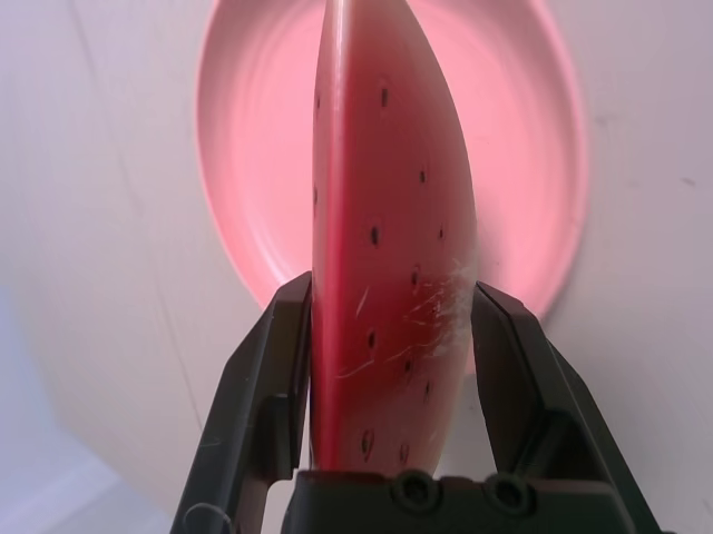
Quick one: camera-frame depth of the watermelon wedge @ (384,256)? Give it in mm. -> around 89 millimeters
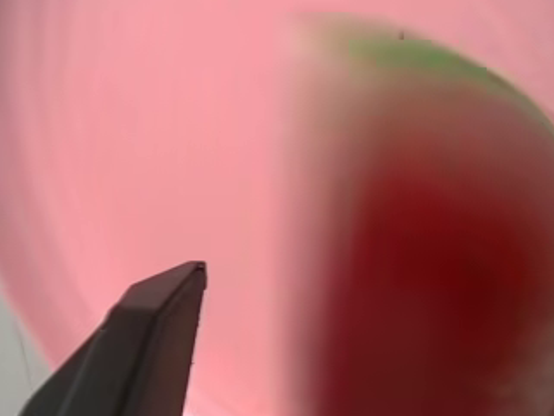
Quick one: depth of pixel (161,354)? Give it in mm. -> around 98 millimeters
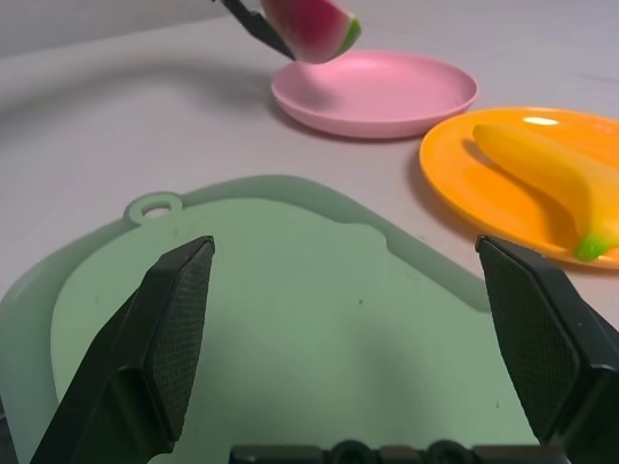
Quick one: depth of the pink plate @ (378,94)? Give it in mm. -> around 444 millimeters
